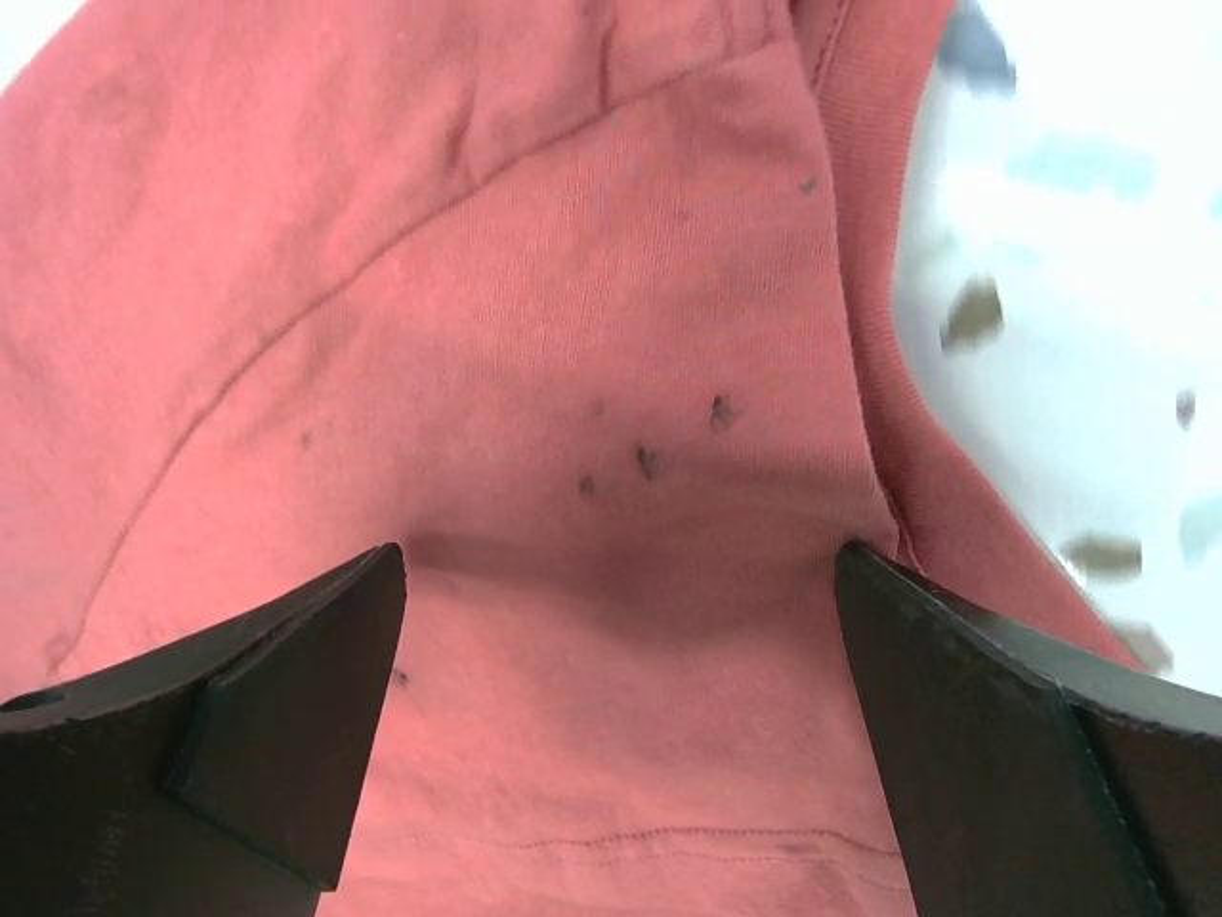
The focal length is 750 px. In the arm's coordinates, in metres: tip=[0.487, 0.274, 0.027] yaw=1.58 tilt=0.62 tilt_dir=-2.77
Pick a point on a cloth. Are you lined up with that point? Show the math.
Cloth: pixel (503, 287)
Spot straight below the gripper: (630, 543)
Offset right in the image ~ -0.025 m
Offset up in the image ~ 0.052 m
Image right, in the arm's axes = (cos(yaw), sin(yaw)) = (cos(1.58), sin(1.58)) = (-0.009, 1.000)
Image up, in the arm's axes = (-sin(yaw), cos(yaw)) = (-1.000, -0.009)
Move = offset right * image right + offset up * image up = -0.025 * (-0.009, 1.000) + 0.052 * (-1.000, -0.009) = (-0.052, -0.025) m
Target = tip + move = (0.487, 0.274) + (-0.052, -0.025) = (0.435, 0.249) m
Distance to move = sqrt((-0.052)**2 + (-0.025)**2) = 0.058 m
Lined up (within 0.02 m)? 0.058 >= 0.02, so no
